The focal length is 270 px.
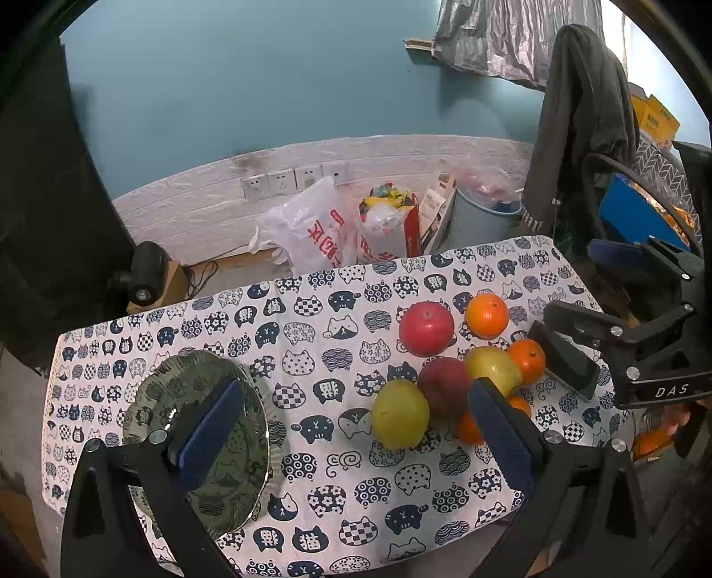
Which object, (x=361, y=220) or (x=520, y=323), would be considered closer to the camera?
(x=520, y=323)

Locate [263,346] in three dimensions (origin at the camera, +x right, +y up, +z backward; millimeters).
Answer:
(-121, -62, -347)

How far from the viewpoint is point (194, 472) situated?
0.064m

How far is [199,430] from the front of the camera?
74 mm

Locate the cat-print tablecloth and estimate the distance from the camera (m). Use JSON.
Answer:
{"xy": [338, 320], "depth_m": 0.387}

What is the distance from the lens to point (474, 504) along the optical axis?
0.712 ft

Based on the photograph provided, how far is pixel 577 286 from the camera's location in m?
0.397

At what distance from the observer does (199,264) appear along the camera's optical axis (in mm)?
947

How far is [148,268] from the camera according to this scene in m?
0.724

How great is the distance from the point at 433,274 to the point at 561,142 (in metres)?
0.528

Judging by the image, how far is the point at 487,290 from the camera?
42.5 centimetres

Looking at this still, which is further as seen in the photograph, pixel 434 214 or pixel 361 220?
pixel 434 214

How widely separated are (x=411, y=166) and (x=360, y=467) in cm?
86.3

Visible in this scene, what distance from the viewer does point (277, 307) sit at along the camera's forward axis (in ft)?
1.227

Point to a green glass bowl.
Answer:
[231, 468]

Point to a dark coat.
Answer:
[579, 134]

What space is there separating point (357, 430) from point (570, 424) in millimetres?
303

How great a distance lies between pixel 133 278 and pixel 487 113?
129.2 cm

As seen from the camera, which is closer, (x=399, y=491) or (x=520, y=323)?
(x=399, y=491)

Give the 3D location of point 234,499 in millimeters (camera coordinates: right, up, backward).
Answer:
(-140, -232, -234)
